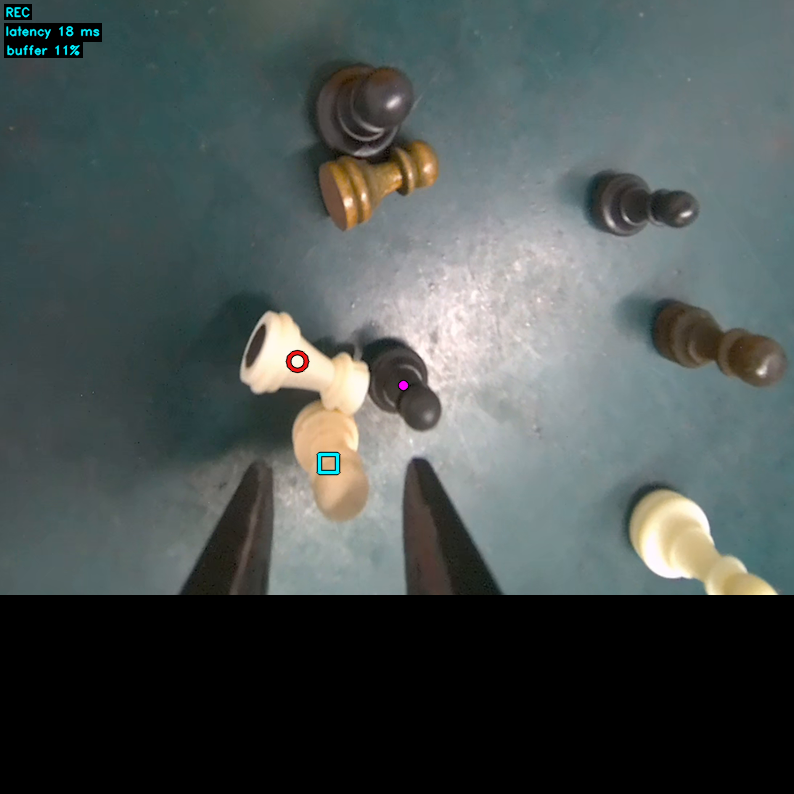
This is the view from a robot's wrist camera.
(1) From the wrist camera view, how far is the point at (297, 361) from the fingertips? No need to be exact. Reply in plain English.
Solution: roughly 0.03 metres
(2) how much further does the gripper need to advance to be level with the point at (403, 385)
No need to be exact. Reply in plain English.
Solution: 0.02 metres or so.
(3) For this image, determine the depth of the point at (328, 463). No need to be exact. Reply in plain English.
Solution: 0.10 metres, roughly.
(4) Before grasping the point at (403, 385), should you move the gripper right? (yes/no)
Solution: yes
